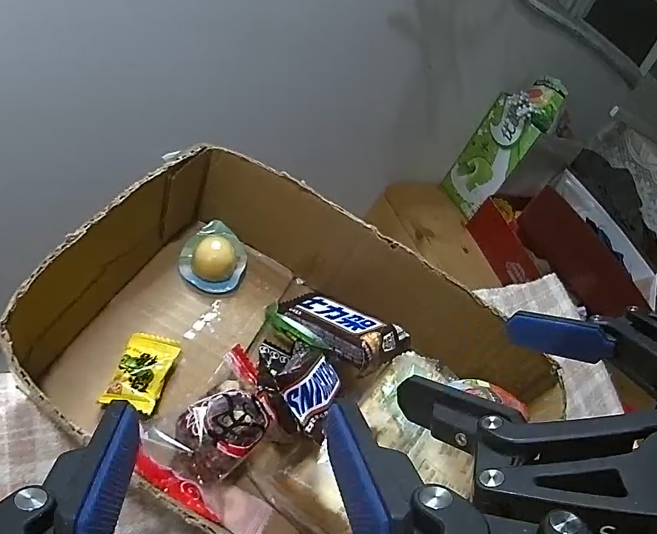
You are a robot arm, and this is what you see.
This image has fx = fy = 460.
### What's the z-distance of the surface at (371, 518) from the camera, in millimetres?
77

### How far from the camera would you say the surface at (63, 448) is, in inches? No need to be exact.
7

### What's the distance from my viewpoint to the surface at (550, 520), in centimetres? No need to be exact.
7

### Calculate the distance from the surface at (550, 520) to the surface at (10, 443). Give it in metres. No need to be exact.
0.21

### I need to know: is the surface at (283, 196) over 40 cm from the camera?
no

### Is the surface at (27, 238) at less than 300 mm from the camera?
no

